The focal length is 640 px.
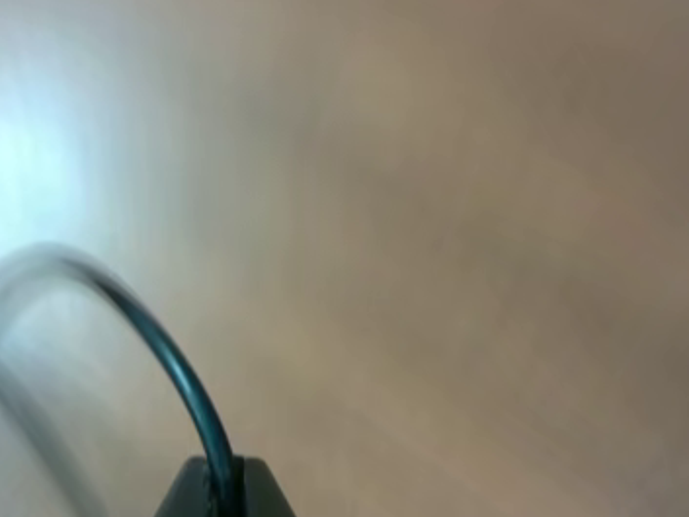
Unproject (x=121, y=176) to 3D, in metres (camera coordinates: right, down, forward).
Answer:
(-0.121, -0.045, 0.329)

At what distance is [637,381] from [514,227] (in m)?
0.091

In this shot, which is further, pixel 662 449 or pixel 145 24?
pixel 145 24

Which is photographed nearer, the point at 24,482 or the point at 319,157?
the point at 24,482

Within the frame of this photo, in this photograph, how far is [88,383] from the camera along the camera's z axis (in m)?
0.290

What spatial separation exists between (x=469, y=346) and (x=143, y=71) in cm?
23.4

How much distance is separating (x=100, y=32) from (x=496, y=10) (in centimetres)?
23.6

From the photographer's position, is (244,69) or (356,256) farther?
(244,69)

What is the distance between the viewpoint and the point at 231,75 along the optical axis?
35.9 cm

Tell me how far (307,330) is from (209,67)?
165mm

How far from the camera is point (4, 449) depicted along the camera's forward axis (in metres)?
0.274

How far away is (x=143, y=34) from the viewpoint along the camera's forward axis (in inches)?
14.30

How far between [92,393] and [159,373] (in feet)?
0.109

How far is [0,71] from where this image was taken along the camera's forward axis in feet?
1.126

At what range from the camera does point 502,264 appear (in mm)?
338

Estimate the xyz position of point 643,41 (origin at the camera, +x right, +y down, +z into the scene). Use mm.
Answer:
(167, -124, 396)

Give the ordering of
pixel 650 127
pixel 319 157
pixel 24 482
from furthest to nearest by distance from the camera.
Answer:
pixel 650 127 → pixel 319 157 → pixel 24 482

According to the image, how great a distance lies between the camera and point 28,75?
0.345 m

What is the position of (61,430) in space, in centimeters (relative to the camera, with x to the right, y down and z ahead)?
(-13.3, 8.1, 28.0)

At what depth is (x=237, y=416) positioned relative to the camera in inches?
11.59

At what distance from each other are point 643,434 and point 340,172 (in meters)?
0.188

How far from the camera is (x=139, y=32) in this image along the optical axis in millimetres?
363

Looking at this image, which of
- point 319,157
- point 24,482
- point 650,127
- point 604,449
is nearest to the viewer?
point 24,482
